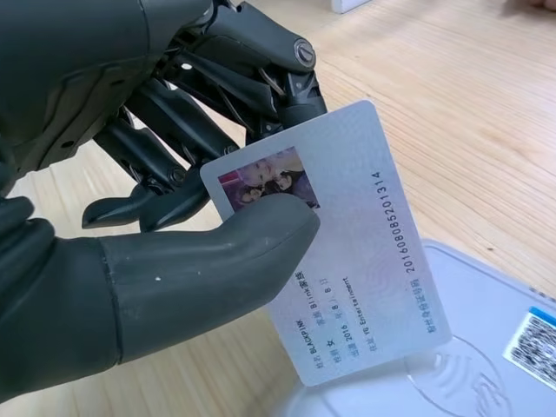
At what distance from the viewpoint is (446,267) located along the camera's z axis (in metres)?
0.17

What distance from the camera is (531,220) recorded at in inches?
6.97

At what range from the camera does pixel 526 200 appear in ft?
0.61

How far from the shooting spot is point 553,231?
0.558 ft

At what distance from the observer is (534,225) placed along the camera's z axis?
175 millimetres

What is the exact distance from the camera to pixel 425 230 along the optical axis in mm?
187
